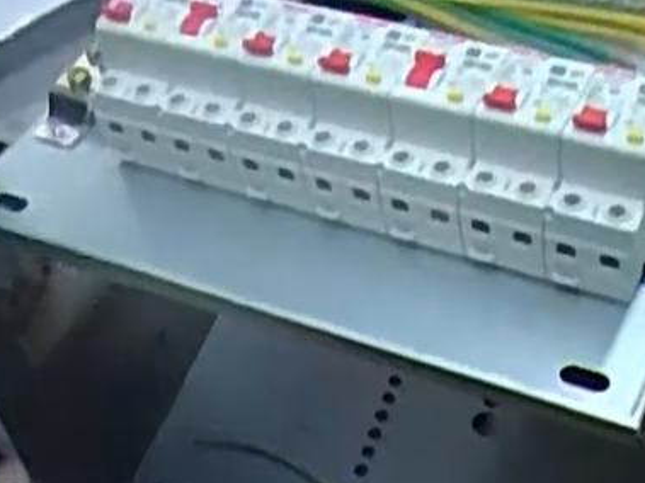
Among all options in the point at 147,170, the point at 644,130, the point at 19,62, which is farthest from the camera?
the point at 19,62

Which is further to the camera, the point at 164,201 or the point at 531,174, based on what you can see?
the point at 164,201

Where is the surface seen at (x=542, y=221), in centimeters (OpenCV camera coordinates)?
(8.5, -0.8, 45.8)

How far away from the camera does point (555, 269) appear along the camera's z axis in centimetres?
47.1

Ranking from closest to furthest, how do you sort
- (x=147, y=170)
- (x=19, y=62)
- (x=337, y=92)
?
(x=337, y=92) < (x=147, y=170) < (x=19, y=62)

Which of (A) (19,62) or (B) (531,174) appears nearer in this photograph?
(B) (531,174)

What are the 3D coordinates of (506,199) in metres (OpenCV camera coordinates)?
(0.072, -0.016, 0.462)

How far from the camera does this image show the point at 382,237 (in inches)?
20.07

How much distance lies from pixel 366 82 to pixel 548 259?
0.10m

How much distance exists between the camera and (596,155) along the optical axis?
1.458ft

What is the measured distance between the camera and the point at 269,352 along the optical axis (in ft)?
1.69

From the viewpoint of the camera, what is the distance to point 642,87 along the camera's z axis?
455 millimetres

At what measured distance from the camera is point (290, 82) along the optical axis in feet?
1.61

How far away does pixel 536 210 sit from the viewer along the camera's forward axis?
45.8cm

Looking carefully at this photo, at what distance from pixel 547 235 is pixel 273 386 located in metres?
0.15

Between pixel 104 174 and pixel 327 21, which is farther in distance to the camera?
pixel 104 174

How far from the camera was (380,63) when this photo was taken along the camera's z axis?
0.49m

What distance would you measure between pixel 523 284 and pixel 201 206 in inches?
6.13

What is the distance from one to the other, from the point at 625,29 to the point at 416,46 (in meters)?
0.16

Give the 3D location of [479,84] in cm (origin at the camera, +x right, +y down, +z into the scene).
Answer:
(6.3, -6.3, 47.4)

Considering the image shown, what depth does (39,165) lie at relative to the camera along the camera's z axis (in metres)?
0.58

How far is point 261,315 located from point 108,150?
121 millimetres

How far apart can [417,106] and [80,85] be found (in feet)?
0.59
